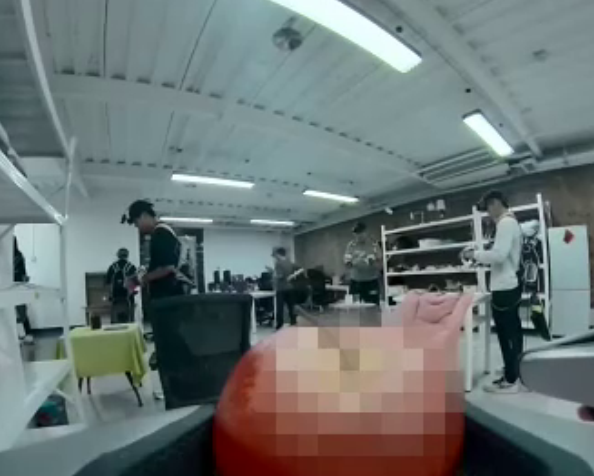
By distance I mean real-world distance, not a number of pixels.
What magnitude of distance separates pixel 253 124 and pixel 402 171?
8.335 feet

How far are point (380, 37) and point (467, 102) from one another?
1741 millimetres

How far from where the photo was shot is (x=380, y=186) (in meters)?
5.281

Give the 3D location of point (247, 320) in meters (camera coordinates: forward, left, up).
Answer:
(1.337, 0.253, -0.408)

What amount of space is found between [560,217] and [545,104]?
1.878 metres

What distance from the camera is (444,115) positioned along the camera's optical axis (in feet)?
9.515

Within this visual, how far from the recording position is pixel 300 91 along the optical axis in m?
2.676

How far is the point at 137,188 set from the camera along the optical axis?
175.83 inches

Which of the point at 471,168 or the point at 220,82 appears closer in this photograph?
the point at 220,82

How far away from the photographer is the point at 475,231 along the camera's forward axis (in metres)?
3.756

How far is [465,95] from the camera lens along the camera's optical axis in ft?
8.099

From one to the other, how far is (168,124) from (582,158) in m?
5.533

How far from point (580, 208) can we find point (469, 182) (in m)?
1.924

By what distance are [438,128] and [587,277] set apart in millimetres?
2791

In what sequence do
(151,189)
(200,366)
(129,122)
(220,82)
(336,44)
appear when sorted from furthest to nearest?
(151,189) > (129,122) > (220,82) > (336,44) > (200,366)

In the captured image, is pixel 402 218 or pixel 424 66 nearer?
pixel 424 66

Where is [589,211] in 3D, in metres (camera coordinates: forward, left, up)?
(2.703, -4.210, 0.568)

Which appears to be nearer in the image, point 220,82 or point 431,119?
point 220,82

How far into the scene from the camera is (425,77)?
7.550 feet

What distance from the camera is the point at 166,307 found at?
3.806 feet

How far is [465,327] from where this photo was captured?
5.891 ft

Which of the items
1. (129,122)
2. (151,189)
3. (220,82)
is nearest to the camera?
(220,82)

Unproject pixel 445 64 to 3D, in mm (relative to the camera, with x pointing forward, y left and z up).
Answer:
(2088, -1269, 1624)
